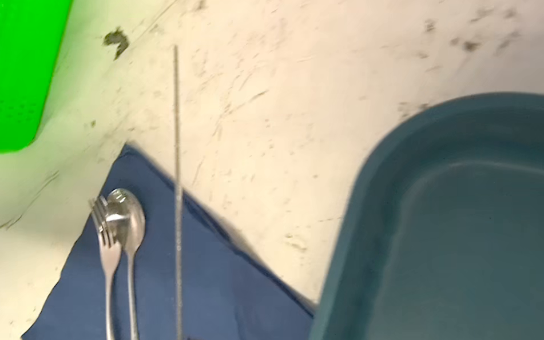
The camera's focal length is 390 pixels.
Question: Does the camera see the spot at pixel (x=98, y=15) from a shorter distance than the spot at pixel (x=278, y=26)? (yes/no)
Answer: No

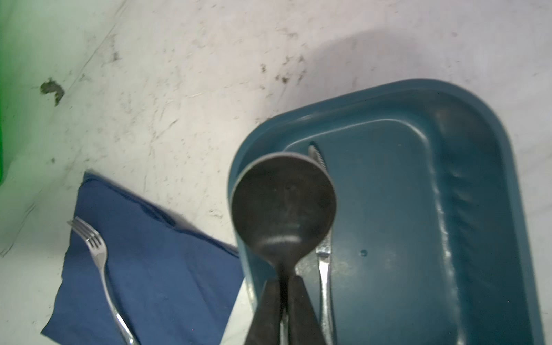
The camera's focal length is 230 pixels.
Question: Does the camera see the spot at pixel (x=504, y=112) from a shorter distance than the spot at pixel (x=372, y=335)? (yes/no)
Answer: Yes

